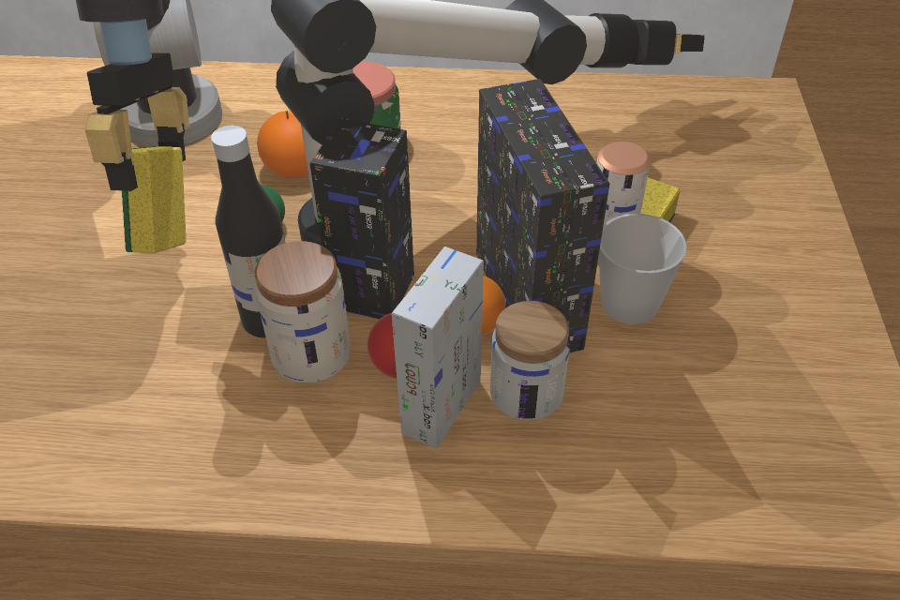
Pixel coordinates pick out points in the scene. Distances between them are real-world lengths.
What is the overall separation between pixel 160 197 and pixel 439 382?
0.353 m

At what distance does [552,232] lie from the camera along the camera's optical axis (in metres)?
0.769

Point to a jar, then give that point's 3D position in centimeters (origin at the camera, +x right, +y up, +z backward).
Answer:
(303,311), at (-13.1, -1.0, -79.9)

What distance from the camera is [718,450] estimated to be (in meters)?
0.819

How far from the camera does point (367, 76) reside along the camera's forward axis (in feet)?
3.499

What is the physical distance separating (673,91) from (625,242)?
38.6cm

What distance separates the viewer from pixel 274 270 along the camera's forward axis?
0.809 meters

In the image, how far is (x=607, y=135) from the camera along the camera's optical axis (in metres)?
1.151

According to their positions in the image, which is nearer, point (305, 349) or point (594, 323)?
point (305, 349)

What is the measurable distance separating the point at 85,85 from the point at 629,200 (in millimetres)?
787

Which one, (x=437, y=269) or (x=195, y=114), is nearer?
(x=437, y=269)

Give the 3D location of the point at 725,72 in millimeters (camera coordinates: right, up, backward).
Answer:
(428, 354, -1392)

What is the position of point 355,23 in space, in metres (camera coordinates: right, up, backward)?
(-0.085, 0.249, -0.806)

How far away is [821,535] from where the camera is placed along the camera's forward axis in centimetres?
75.9

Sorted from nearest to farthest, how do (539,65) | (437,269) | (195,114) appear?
(437,269)
(539,65)
(195,114)

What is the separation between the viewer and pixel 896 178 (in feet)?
8.199

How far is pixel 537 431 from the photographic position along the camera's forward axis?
835 mm

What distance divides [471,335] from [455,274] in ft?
0.249

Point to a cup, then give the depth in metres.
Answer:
[637, 252], 0.938 metres
